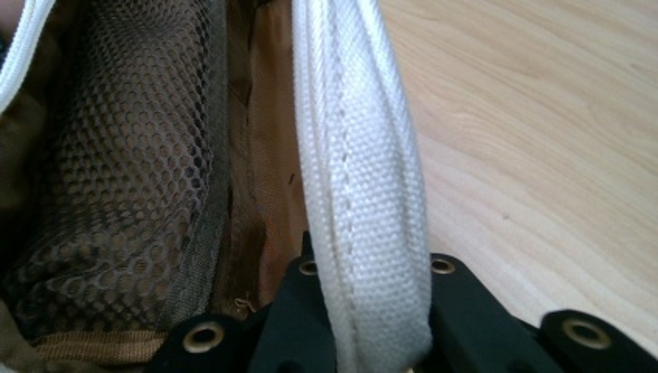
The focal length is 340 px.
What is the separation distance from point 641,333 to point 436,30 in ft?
0.92

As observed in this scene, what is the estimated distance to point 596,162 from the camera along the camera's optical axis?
0.768 feet

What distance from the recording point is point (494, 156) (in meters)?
0.25

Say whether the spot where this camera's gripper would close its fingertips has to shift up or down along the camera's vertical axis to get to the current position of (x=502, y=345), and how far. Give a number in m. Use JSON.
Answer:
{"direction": "down", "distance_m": 0.019}

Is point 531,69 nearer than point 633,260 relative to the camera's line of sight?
No

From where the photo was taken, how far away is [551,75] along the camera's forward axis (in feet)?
0.92

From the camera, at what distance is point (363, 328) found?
61 mm

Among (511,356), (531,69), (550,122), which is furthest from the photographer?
(531,69)

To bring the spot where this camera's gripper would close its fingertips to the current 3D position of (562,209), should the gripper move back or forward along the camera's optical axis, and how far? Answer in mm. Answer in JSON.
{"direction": "forward", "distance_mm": 108}

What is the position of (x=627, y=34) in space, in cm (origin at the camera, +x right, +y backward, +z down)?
(26.0, -29.2, -13.1)

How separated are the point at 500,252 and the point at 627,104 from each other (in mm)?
165

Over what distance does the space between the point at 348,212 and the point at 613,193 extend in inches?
9.59

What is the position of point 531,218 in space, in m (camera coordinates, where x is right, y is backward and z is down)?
(0.133, -0.219, 0.021)

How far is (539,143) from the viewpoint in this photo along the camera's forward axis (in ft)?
0.81

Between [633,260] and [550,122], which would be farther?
[550,122]

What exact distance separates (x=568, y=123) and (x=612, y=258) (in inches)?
4.16

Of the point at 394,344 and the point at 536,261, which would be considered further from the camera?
the point at 536,261

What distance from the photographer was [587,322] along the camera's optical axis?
2.40 inches

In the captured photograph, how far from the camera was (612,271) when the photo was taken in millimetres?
197

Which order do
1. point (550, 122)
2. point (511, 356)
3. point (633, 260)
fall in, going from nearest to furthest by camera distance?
point (511, 356) < point (633, 260) < point (550, 122)

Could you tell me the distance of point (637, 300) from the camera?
188 millimetres

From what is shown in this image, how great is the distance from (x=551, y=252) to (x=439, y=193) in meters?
0.08

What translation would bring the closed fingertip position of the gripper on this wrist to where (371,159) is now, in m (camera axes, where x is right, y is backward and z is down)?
(-0.001, 0.048, -0.012)

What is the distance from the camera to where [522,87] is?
276mm

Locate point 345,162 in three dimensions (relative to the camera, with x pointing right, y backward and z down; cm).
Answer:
(0.3, -6.4, -0.4)

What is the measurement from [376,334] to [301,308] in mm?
15

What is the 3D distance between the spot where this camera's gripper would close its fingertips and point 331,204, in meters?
0.05
